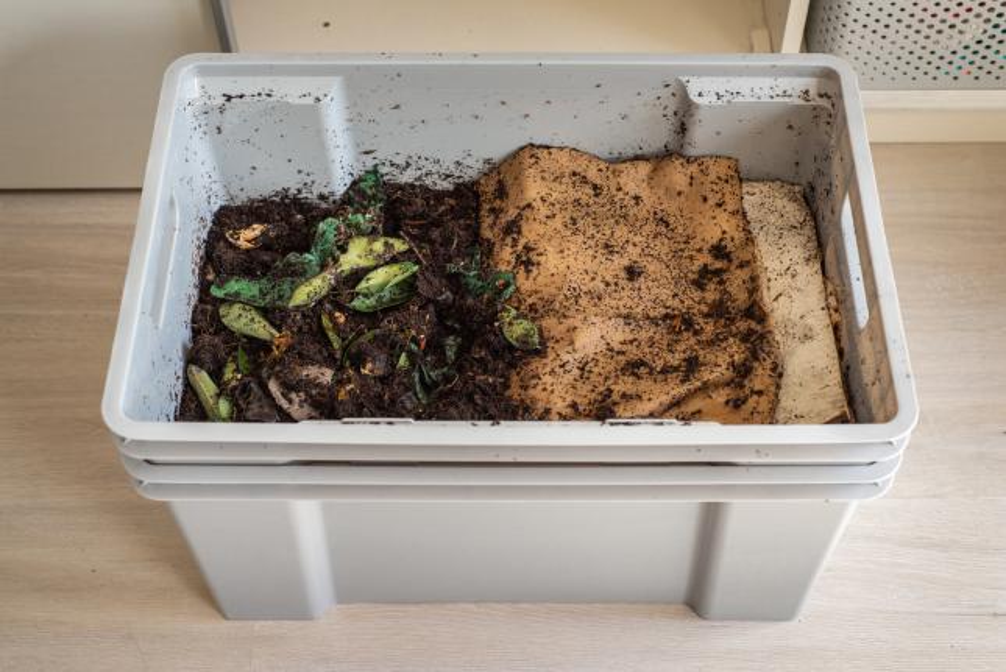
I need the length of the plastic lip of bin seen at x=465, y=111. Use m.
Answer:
Approximately 0.625 meters.
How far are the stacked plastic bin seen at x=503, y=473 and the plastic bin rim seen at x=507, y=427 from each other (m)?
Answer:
approx 0.049 meters
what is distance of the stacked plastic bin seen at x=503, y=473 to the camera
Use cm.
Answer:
Somewhere near 143.1 centimeters.
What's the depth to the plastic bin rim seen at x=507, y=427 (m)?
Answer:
1.397 meters.
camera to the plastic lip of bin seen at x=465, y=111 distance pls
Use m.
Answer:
I'd estimate 1.660 meters.
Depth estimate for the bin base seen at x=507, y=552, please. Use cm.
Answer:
The depth is 153.7 centimeters.
